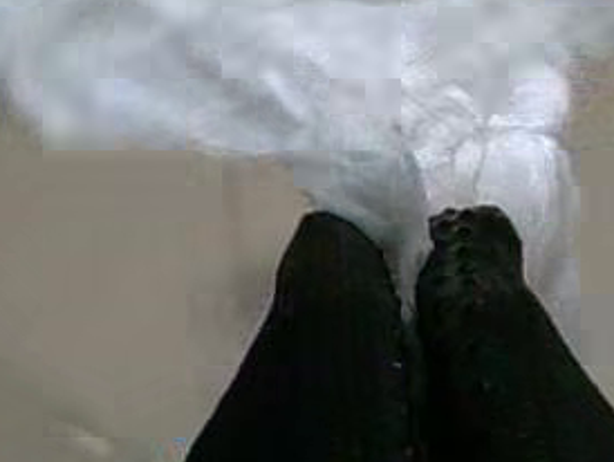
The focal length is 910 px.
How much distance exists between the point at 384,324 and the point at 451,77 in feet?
0.163

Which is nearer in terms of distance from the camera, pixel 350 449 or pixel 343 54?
pixel 350 449

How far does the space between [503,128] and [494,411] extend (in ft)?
0.165

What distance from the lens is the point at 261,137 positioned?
0.106 meters

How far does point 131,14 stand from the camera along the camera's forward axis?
114 millimetres

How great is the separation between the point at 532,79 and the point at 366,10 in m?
0.023

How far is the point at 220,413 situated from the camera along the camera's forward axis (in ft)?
0.226

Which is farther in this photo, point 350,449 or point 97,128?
point 97,128

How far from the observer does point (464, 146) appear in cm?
10.4

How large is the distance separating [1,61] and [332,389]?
66mm

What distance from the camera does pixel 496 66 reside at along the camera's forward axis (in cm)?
11.4

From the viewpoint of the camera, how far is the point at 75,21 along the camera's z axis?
0.113m

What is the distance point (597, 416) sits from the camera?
66 mm

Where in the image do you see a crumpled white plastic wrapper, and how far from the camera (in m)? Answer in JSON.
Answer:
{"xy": [265, 77], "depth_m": 0.108}

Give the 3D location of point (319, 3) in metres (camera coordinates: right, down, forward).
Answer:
(0.001, -0.030, 0.117)

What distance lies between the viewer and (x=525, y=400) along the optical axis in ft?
0.217

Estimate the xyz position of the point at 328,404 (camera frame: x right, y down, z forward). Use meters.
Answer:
(0.001, 0.012, 0.063)
